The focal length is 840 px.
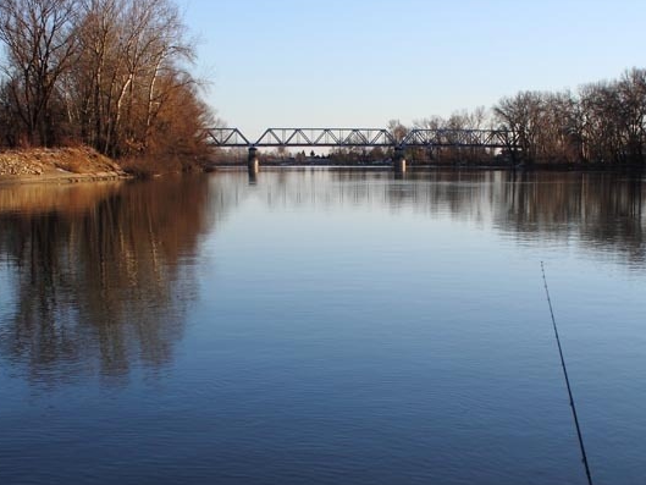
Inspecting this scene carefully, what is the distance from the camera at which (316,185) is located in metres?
59.3

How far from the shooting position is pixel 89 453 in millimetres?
5803

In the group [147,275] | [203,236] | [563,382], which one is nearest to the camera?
[563,382]

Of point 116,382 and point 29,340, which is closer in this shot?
point 116,382

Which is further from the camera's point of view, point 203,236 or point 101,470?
point 203,236

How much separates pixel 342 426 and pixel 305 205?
2781 cm

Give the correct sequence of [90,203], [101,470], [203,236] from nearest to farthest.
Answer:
[101,470] → [203,236] → [90,203]

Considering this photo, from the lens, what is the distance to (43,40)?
6057cm

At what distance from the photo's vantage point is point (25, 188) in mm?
45909

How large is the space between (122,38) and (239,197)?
28.1m

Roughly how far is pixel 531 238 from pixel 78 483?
15.2 m

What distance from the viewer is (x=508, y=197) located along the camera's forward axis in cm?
3781

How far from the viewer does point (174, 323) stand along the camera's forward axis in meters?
9.90

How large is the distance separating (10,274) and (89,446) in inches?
338

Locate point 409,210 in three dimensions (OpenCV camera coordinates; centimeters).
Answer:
(304, -111, 2926)

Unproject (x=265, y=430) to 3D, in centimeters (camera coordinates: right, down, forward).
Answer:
(-41, 136, 616)

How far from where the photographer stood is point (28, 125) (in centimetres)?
6403

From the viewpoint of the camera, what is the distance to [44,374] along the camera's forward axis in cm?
785

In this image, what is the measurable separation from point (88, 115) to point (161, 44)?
318 inches

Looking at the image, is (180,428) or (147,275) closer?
(180,428)

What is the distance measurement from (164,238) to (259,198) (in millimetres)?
21320

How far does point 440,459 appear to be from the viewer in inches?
217

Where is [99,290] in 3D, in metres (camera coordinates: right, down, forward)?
(-3.11, 0.66, 12.12)
